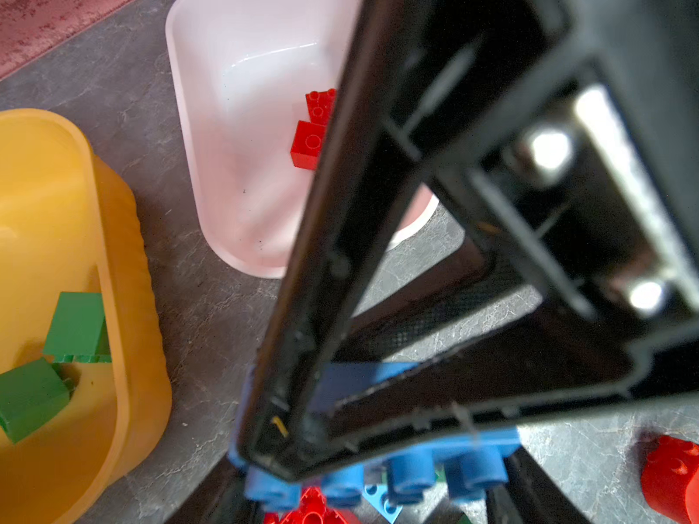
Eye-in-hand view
> What's the distance to the surface at x=153, y=430 from the camera position?
19.9 centimeters
> I'm wondering how far the surface at x=132, y=118 is from the surface at x=153, y=430.
25.8 centimeters
> Camera distance of the surface at x=132, y=118?
29.4 centimeters
> Depth ordering question: the surface at x=122, y=66 in front of the surface at x=226, y=339 relative to the camera? Return a boolean.
false
> What distance separates the surface at x=122, y=66 from the surface at x=226, y=339?
28.0 centimeters
